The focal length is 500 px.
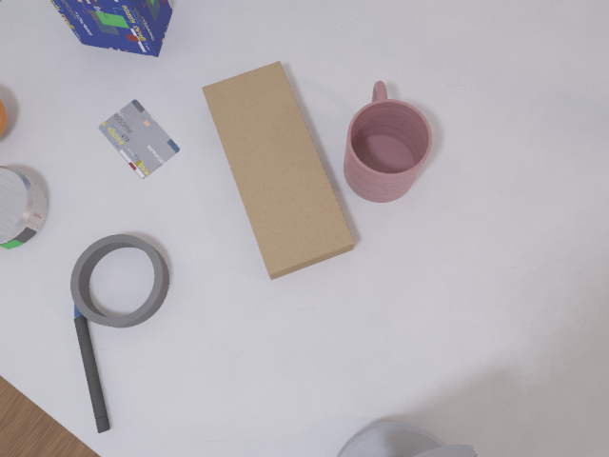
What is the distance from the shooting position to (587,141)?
55.2 cm

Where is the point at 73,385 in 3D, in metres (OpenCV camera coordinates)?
(-0.228, 0.155, 0.499)

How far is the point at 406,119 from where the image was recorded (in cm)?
50.6

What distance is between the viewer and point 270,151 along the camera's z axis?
526 mm

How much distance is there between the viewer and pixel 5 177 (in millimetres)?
522

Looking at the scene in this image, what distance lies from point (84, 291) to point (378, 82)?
1.196ft

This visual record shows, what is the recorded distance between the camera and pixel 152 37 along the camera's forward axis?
570 millimetres

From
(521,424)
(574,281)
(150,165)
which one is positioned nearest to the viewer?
(521,424)

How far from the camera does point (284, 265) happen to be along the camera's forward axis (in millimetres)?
494

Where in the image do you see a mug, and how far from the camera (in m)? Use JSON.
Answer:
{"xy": [385, 148], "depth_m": 0.552}

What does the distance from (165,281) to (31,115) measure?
0.855 ft

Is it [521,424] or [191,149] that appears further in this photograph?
[191,149]

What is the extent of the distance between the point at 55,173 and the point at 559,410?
575 millimetres

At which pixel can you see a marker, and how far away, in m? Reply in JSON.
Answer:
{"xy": [91, 372], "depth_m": 0.491}

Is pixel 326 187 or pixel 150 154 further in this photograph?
pixel 150 154

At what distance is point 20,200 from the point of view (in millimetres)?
515

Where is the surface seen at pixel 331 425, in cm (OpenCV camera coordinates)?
(2.6, 18.8, 48.3)

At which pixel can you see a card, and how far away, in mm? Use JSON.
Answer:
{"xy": [139, 139], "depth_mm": 567}

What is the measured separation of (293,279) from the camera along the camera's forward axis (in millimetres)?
521

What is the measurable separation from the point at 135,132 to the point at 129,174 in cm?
5.0
